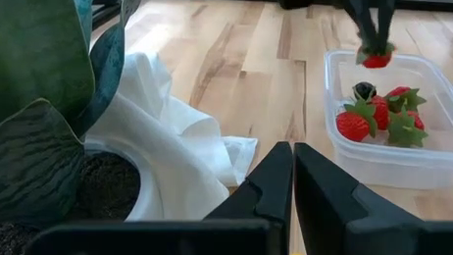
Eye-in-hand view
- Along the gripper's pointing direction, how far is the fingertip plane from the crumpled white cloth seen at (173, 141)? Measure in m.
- 0.071 m.
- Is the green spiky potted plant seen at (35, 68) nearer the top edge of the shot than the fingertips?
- Yes.
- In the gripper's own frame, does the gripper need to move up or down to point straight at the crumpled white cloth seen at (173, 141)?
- Down.
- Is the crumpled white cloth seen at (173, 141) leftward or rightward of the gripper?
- Left.
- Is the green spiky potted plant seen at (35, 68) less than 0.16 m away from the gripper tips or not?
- Yes.
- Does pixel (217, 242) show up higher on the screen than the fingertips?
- No.
